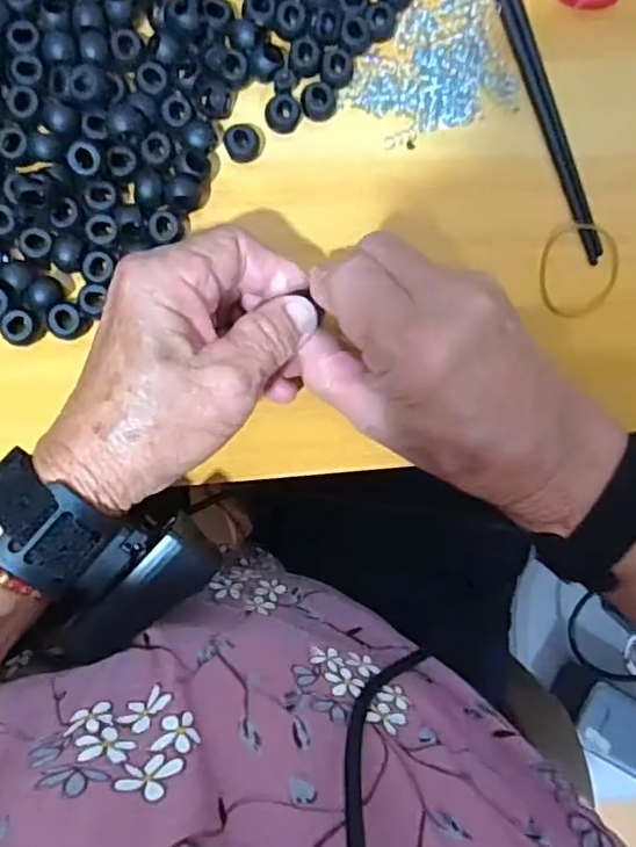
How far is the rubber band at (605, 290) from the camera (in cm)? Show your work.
Edges: (572, 222), (572, 319)
Actual size ≈ 5.2 cm
Size in the image = 319 − 222 = 97 px
Focal length ≈ 670 px
Depth = focal length × actual size ÷ size in the image = 670 × 5.2 ÷ 97 = 35.9 cm
